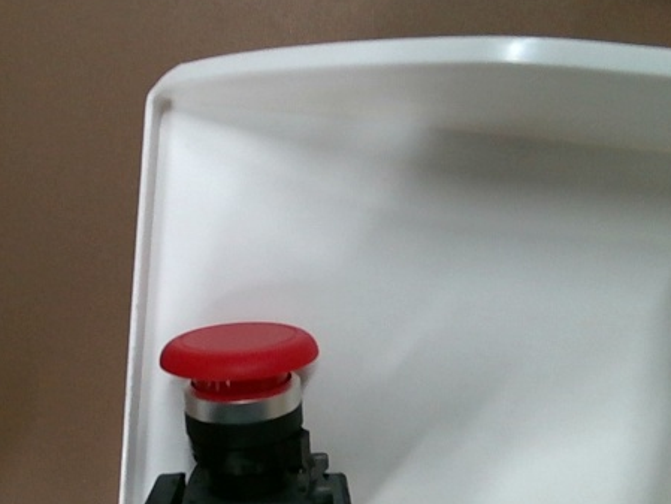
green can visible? No.
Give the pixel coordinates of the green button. No green button in view.
Work out how far the button is from the camera's viewpoint. Measure in cm. 13.6 cm.
